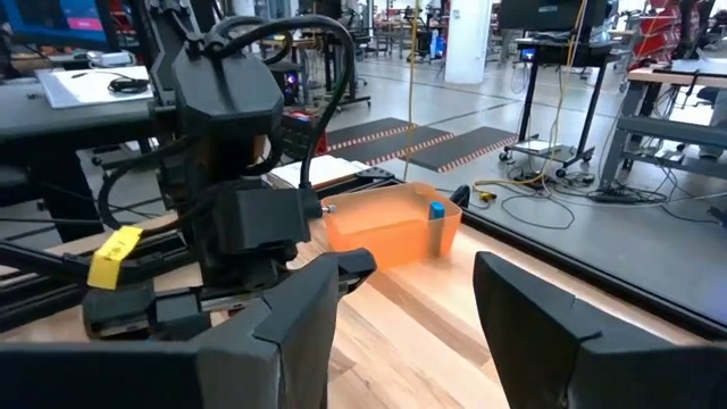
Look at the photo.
Relative to the gripper, how far over to the left or right is the yellow tag @ (x=119, y=244)? In mm, please. Return JSON. Count left as positive.
Answer:
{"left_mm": 146}
How far away along the pointing direction is the yellow tag @ (x=119, y=244) from the gripper fingertips? In mm, please. Return JSON.
Answer:
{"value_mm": 82}
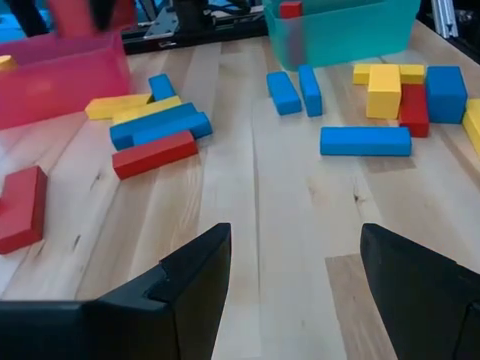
Relative to the gripper, how far over to the left or right is the red block @ (x=142, y=158)? In mm, please. Return JSON. Positive means left.
Answer:
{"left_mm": 125}
How far away along the pointing direction is the blue block @ (x=358, y=140) from the gripper fingertips? In mm, please. Return JSON.
Answer:
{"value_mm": 174}
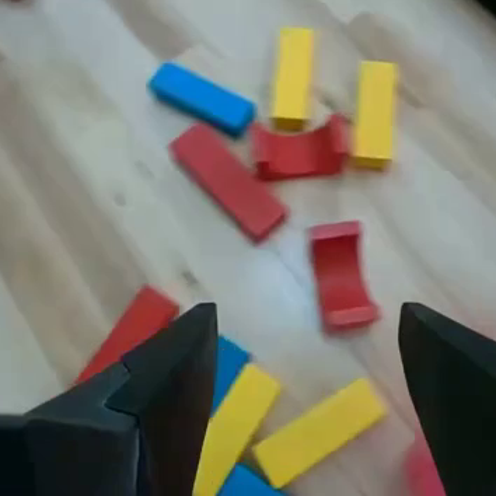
Relative to the gripper, how far over to the left or right is the blue block @ (x=181, y=88)? In mm, please. Return JSON. Count left as positive.
Answer:
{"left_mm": 70}
How far away along the pointing direction is the yellow oblong block @ (x=290, y=112) from the gripper fingertips? In mm, please. Return JSON.
Answer:
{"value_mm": 227}
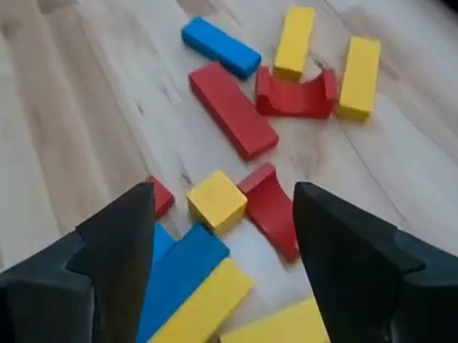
Relative to the gripper, how far over to the left or right is the yellow block @ (x=300, y=16)? In mm, please. Return JSON. Count left as positive.
Answer:
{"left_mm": -92}
How far away along the pointing direction is the yellow block @ (x=300, y=16) from the gripper fingertips? In mm, please. Return JSON.
Answer:
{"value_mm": 267}
